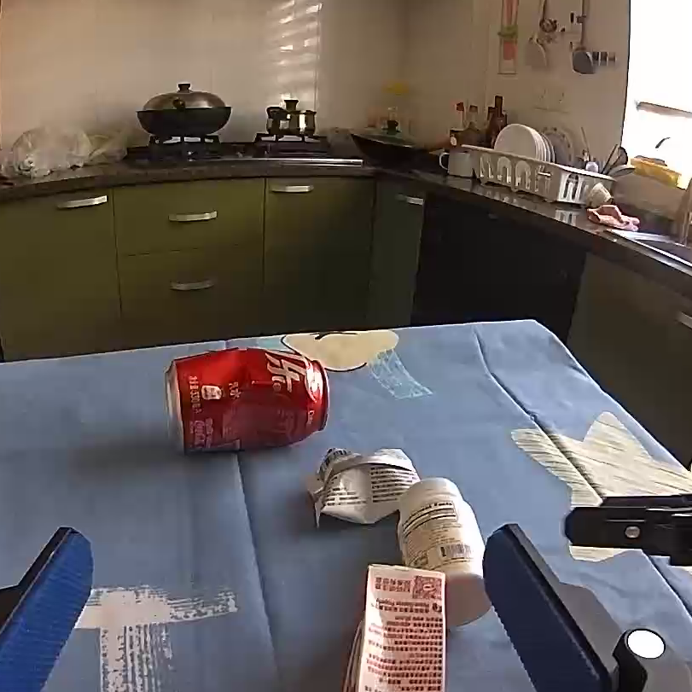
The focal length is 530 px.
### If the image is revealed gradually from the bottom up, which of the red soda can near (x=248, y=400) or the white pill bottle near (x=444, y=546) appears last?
the red soda can

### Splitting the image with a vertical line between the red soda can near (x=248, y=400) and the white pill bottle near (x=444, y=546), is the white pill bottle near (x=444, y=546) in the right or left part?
right

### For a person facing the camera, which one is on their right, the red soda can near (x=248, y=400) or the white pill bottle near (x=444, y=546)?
the red soda can

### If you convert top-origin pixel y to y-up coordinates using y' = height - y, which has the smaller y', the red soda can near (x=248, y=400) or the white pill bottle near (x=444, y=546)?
the white pill bottle

